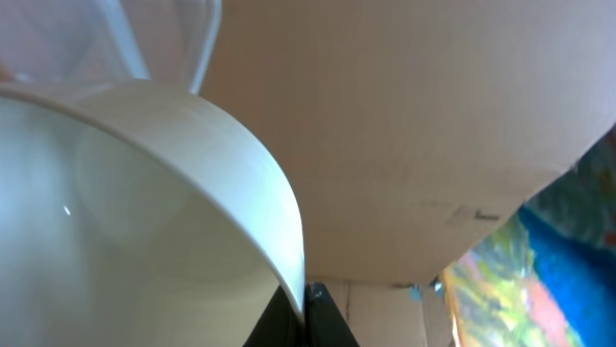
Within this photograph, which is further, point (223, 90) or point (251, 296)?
point (223, 90)

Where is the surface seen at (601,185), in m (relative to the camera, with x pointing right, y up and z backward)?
(1.502, -0.061, -1.730)

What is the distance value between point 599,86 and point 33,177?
2.324 ft

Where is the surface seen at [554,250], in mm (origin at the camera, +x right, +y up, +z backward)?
(1128, -354, -1546)

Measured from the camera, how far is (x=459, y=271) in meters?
1.450

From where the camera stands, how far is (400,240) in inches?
40.59

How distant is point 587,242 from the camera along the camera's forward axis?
1582 millimetres

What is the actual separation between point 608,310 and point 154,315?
1.932 metres

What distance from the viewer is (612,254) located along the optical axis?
156.6cm

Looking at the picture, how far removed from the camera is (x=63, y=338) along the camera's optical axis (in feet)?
0.381

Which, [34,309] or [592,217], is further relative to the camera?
[592,217]

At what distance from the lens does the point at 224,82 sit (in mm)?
575

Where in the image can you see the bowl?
(125, 216)

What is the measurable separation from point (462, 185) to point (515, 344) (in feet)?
3.178

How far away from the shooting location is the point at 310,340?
0.219ft

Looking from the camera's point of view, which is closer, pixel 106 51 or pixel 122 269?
pixel 122 269

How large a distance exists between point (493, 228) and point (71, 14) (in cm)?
100.4

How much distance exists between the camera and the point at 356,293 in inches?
53.40
